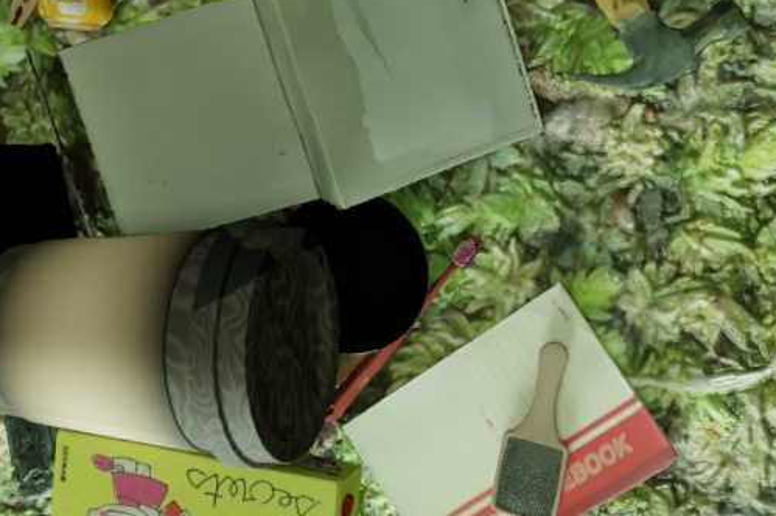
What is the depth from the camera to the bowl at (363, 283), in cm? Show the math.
Edge pixels: (315, 201), (378, 350)
True size parallel to the image plane: about 12.4 cm
Size in pixels = sqrt((378 - 315)^2 + (350 - 201)^2) = 162 px
Focal length: about 1430 px
Distance from the camera = focal length * true size / size in pixels = 1430 * 12.4 / 162 = 109.5 cm
